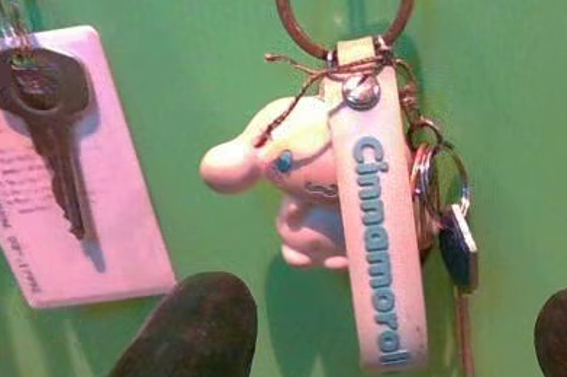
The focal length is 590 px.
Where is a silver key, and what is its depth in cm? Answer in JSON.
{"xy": [45, 87], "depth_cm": 14.1}
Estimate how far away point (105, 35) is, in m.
0.13
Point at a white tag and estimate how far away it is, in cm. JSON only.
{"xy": [370, 148], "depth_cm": 10.2}
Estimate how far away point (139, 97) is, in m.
0.14
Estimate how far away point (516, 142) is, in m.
0.12
